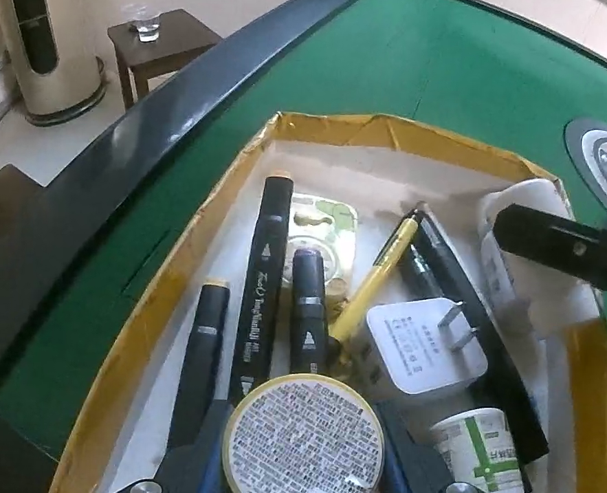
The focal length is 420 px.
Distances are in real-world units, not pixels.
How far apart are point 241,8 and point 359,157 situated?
1.413 metres

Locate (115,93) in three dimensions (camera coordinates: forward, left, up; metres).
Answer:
(1.669, 0.828, 0.702)

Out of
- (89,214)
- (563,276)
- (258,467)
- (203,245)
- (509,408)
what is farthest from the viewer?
(89,214)

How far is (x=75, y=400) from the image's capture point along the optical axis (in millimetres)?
159

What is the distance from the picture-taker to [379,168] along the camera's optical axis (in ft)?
0.860

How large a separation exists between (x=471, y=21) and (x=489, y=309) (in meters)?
0.532

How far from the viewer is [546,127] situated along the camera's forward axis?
1.168ft

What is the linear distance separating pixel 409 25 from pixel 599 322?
45.1 centimetres

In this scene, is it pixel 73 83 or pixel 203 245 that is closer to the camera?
pixel 203 245

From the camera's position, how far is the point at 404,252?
21.7 centimetres

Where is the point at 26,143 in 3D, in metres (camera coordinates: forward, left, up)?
(1.445, 1.136, 0.464)

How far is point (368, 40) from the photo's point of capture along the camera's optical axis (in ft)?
1.395

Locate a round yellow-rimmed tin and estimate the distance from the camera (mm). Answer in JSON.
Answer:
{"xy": [304, 450], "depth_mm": 87}

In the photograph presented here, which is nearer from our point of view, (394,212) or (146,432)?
(146,432)

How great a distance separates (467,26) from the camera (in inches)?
20.44

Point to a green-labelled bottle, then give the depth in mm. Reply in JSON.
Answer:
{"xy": [486, 450], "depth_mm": 126}

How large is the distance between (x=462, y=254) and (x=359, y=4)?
0.441 meters

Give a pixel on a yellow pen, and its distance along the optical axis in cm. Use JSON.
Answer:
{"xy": [379, 274], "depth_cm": 19.4}

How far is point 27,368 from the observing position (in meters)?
0.165

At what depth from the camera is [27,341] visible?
173 mm

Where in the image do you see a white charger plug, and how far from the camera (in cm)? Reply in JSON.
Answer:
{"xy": [421, 346], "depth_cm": 15.7}
